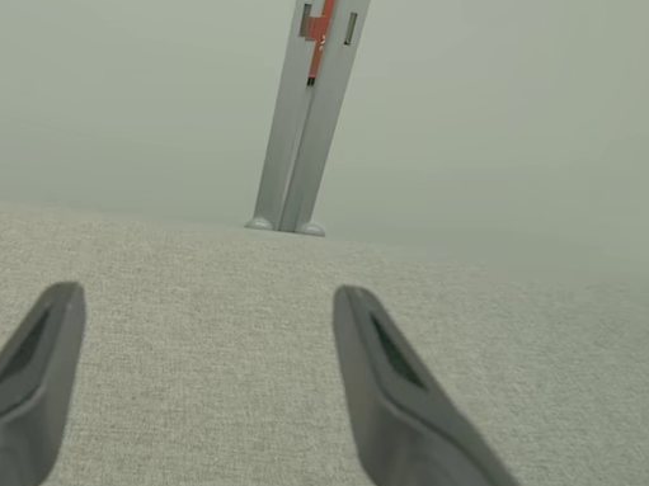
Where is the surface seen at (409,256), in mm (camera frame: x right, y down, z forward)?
(62, 11, 492)

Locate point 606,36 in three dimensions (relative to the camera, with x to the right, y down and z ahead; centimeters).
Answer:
(31.9, -23.9, 80.7)

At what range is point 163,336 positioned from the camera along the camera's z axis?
0.312 m

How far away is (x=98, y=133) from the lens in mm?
711

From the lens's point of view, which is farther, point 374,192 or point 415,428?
point 374,192

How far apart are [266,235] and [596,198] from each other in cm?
59.2

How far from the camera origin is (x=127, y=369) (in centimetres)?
28.2

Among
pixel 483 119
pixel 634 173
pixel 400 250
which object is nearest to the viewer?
pixel 400 250

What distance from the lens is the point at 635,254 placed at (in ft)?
3.194

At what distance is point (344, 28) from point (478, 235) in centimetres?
34.0

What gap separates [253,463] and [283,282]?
0.161 meters

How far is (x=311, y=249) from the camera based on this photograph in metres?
0.463

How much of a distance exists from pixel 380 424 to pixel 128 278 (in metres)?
0.299

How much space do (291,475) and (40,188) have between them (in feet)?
1.967

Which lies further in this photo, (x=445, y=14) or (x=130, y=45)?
(x=445, y=14)

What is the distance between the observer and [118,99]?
699 mm

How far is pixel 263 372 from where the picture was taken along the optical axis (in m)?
0.307

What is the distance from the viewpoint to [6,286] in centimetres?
31.9

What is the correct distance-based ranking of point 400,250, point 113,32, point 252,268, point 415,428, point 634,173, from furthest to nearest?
point 634,173 > point 113,32 > point 400,250 > point 252,268 > point 415,428

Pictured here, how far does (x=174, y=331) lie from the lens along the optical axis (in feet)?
1.047

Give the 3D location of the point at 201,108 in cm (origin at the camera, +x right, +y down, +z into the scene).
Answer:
(-14.4, -16.1, 72.8)

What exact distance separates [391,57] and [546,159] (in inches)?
9.94
